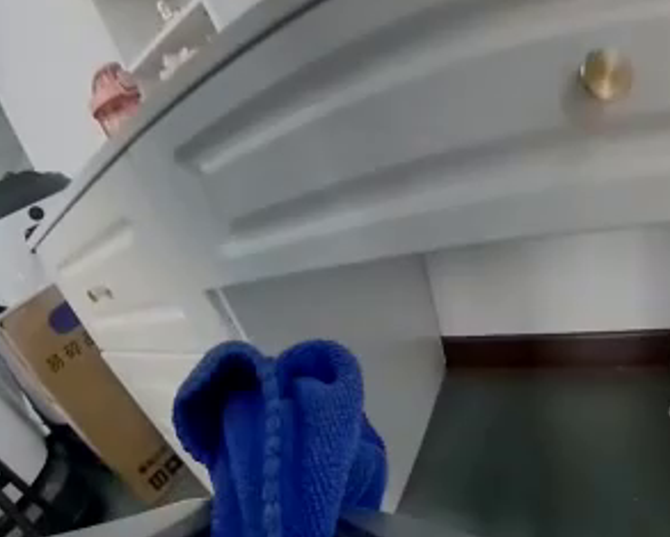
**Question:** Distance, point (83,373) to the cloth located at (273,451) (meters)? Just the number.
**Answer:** 0.897

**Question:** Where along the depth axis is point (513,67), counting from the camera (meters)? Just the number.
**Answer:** 0.144

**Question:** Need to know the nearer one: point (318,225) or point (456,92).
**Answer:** point (456,92)

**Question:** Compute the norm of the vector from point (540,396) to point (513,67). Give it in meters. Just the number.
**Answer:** 0.838

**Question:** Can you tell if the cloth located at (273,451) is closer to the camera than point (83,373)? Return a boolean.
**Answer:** True

